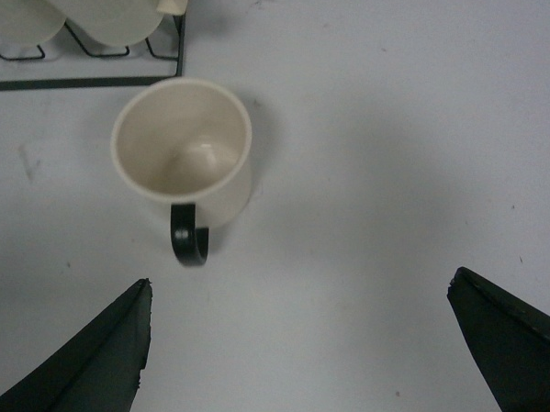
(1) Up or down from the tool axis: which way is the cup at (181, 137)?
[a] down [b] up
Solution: a
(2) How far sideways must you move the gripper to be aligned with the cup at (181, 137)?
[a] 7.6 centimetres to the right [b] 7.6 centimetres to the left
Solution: b
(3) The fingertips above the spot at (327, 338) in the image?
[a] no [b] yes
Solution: b
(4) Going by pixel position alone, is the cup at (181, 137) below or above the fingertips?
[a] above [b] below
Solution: a
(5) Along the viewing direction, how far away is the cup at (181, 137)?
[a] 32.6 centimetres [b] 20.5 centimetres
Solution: a
